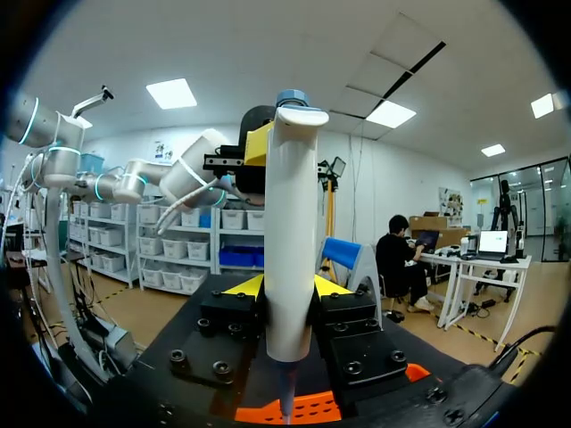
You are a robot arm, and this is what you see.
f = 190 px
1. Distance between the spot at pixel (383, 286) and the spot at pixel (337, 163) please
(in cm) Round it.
146 cm.
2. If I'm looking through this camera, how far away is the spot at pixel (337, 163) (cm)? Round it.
210 cm.
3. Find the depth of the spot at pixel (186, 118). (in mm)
2446 mm.
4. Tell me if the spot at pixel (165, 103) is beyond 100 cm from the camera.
Yes.
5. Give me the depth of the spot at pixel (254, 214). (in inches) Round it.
86 in.
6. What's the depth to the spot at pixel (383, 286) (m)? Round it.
1.65 m.
